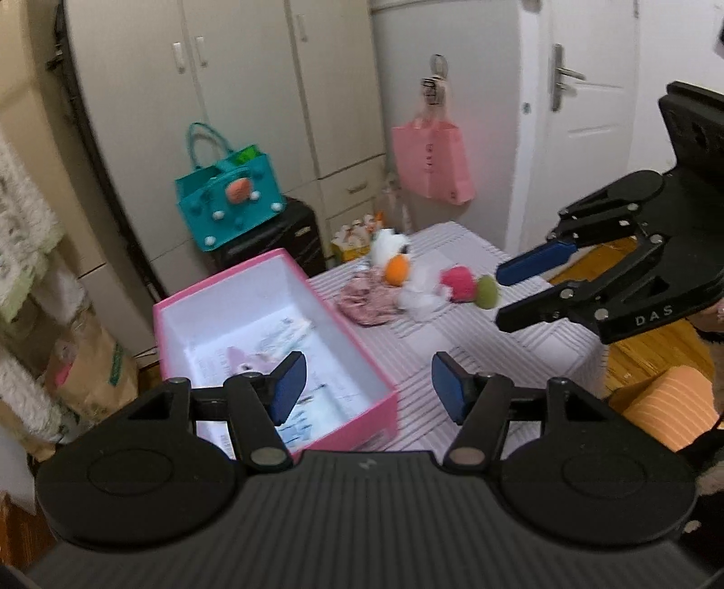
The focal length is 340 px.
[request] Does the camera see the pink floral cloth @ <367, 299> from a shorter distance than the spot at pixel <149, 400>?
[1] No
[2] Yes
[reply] 1
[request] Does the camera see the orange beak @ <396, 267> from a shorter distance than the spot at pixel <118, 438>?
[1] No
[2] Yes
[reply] 1
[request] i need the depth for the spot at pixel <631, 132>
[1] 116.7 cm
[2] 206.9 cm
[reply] 1
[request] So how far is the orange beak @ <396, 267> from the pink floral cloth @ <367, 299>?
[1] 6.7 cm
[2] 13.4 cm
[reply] 1
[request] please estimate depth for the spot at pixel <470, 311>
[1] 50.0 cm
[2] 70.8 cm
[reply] 1
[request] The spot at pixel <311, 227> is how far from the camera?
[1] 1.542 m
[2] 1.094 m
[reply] 2
